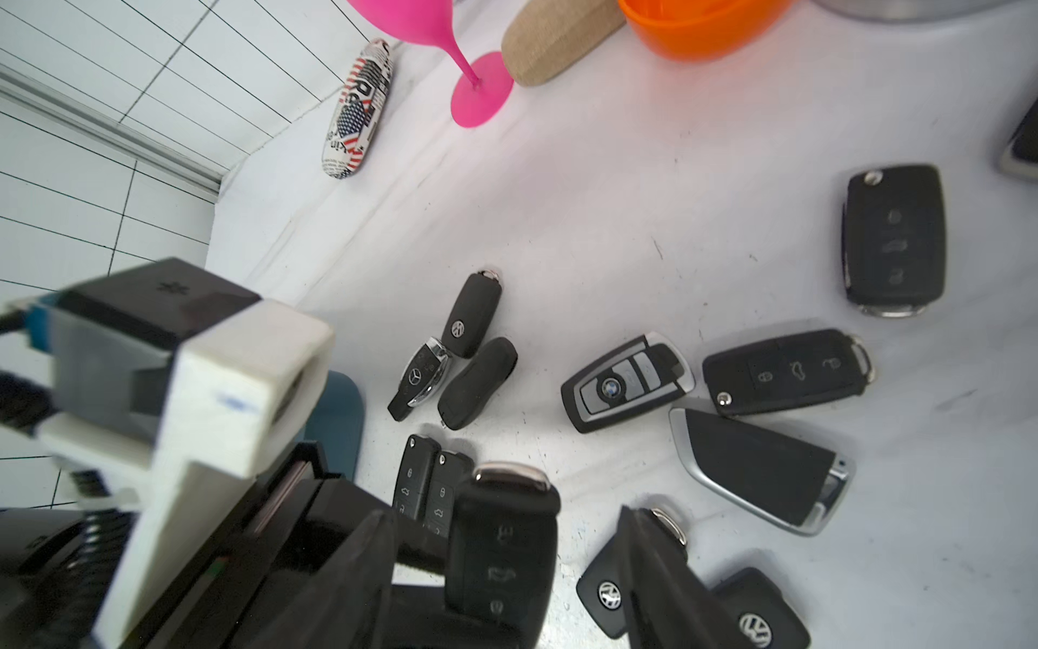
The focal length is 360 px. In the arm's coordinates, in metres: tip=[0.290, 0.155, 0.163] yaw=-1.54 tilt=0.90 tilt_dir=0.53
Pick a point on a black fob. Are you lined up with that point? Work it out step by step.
Black fob: pixel (477, 382)
Where the gripper would land, going straight down: (526, 524)
Gap right in the picture ≈ -0.102 m
Gap up in the picture ≈ 0.061 m
Picture right, in the arm's axes = (cos(yaw), sin(yaw)) = (cos(-1.54), sin(-1.54)) = (0.031, -1.000)
Picture up, in the arm's axes = (-sin(yaw), cos(yaw)) = (1.000, 0.031)
Move = gap right · picture right + gap up · picture up = -0.102 · (0.031, -1.000) + 0.061 · (1.000, 0.031) = (0.058, 0.104) m
New position = tip + move = (0.290, 0.155) + (0.058, 0.104) = (0.348, 0.259) m
Distance to move = √(0.058² + 0.104²) = 0.119 m
Lined up (within 0.02 m)? 0.119 ≥ 0.02, so no
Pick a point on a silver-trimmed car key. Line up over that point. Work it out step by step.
Silver-trimmed car key: pixel (780, 476)
Where the gripper would land, going straight down: (526, 524)
Gap right in the picture ≈ 0.071 m
Gap up in the picture ≈ 0.009 m
Picture right, in the arm's axes = (cos(yaw), sin(yaw)) = (cos(-1.54), sin(-1.54)) = (0.031, -1.000)
Picture up, in the arm's axes = (-sin(yaw), cos(yaw)) = (1.000, 0.031)
Move = gap right · picture right + gap up · picture up = 0.071 · (0.031, -1.000) + 0.009 · (1.000, 0.031) = (0.011, -0.071) m
New position = tip + move = (0.290, 0.155) + (0.011, -0.071) = (0.301, 0.084) m
Distance to move = √(0.011² + (-0.071)²) = 0.072 m
Lined up before moving (within 0.02 m)? 0.072 ≥ 0.02, so no
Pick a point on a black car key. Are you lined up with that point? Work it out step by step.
Black car key: pixel (895, 244)
Where the gripper would land, going straight down: (526, 524)
Gap right in the picture ≈ 0.131 m
Gap up in the picture ≈ 0.107 m
Picture right, in the arm's axes = (cos(yaw), sin(yaw)) = (cos(-1.54), sin(-1.54)) = (0.031, -1.000)
Picture up, in the arm's axes = (-sin(yaw), cos(yaw)) = (1.000, 0.031)
Move = gap right · picture right + gap up · picture up = 0.131 · (0.031, -1.000) + 0.107 · (1.000, 0.031) = (0.111, -0.128) m
New position = tip + move = (0.290, 0.155) + (0.111, -0.128) = (0.401, 0.027) m
Distance to move = √(0.111² + (-0.128)²) = 0.169 m
Lined up (within 0.02 m)? 0.169 ≥ 0.02, so no
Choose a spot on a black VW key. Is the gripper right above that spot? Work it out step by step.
Black VW key: pixel (452, 465)
Where the gripper would land, going straight down: (526, 524)
Gap right in the picture ≈ -0.127 m
Gap up in the picture ≈ 0.006 m
Picture right, in the arm's axes = (cos(yaw), sin(yaw)) = (cos(-1.54), sin(-1.54)) = (0.031, -1.000)
Picture up, in the arm's axes = (-sin(yaw), cos(yaw)) = (1.000, 0.031)
Move = gap right · picture right + gap up · picture up = -0.127 · (0.031, -1.000) + 0.006 · (1.000, 0.031) = (0.002, 0.127) m
New position = tip + move = (0.290, 0.155) + (0.002, 0.127) = (0.292, 0.282) m
Distance to move = √(0.002² + 0.127²) = 0.127 m
Lined up (within 0.02 m)? 0.127 ≥ 0.02, so no
